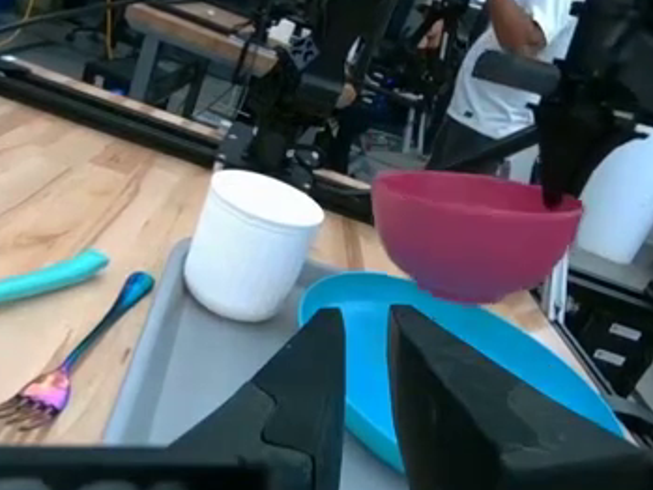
Q1. Work out how far point (633, 107) is from point (594, 292). In mm, please.
A1. 489 millimeters

Q2. is the camera less than 200 millimeters away from point (633, 107)
Return a boolean.
A2. False

Q3. Point (586, 120) and point (304, 386): which one is nearer to the camera?
A3. Point (304, 386)

Q4. Which sits closer to the camera, point (594, 292) or point (515, 333), in this frame?
A4. Point (515, 333)

